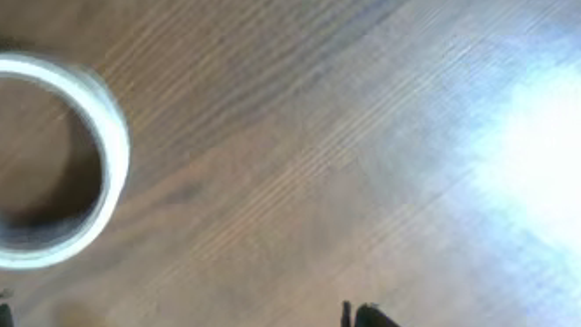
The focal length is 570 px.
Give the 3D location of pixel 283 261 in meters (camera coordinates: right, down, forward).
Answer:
(-0.005, 0.045, 0.275)

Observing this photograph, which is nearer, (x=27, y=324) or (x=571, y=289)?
(x=27, y=324)

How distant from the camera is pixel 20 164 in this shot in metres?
0.241

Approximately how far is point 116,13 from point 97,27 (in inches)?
0.40

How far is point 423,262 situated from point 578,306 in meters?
0.079

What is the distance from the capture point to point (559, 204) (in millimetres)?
283

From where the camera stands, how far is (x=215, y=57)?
237 millimetres

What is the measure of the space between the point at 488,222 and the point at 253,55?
0.437ft

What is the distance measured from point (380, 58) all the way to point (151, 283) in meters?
0.147

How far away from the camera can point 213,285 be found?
27.5cm

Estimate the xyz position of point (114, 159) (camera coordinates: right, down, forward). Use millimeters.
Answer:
(-75, -2, 235)

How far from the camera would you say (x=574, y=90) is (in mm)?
265

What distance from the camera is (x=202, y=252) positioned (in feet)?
0.879

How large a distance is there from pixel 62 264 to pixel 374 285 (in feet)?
0.489

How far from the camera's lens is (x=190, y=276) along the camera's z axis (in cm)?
27.2

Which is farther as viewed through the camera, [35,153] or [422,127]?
[422,127]

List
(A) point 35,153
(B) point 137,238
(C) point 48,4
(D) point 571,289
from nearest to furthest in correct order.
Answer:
(C) point 48,4 < (A) point 35,153 < (B) point 137,238 < (D) point 571,289

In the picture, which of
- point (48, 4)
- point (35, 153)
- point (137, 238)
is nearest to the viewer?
point (48, 4)

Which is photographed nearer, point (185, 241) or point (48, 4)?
point (48, 4)

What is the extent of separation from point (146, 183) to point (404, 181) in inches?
4.55

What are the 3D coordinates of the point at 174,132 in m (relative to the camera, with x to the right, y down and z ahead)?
(-0.051, -0.013, 0.246)

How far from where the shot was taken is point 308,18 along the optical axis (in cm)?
23.7

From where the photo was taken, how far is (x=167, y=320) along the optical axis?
0.279 m
